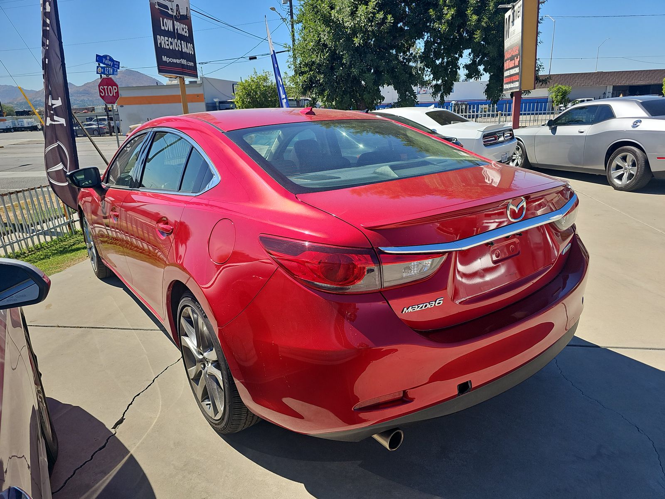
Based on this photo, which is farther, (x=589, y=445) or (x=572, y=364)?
(x=572, y=364)

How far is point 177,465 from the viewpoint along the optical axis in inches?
94.7

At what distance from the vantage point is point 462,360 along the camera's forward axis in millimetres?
1880

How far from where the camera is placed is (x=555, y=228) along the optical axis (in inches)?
90.5

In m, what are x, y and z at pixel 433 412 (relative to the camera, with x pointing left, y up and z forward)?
(-0.41, -0.66, 1.91)

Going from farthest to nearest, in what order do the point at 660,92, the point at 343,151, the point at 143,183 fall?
the point at 660,92
the point at 143,183
the point at 343,151

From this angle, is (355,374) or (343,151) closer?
(355,374)

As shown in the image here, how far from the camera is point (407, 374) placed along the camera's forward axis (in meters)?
1.80

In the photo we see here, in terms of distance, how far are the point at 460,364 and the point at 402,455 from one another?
0.79 m

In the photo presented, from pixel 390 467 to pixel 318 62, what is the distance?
58.6ft

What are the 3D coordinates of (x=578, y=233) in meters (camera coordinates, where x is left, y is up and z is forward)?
(-3.04, 0.20, 5.83)

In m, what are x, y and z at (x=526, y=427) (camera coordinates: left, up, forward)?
(-1.04, -0.96, 2.54)

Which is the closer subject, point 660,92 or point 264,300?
point 264,300

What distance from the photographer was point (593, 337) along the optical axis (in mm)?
3436

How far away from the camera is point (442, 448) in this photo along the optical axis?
95.2 inches

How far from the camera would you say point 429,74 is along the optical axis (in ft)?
62.6

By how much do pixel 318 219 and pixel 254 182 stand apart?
53 cm

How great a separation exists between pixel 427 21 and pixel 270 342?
18788 millimetres

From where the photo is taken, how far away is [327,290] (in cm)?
177

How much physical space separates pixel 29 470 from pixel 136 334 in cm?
255

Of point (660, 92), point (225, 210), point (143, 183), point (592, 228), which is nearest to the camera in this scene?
point (225, 210)

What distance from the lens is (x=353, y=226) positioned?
179cm

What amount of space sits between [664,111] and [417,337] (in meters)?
8.09
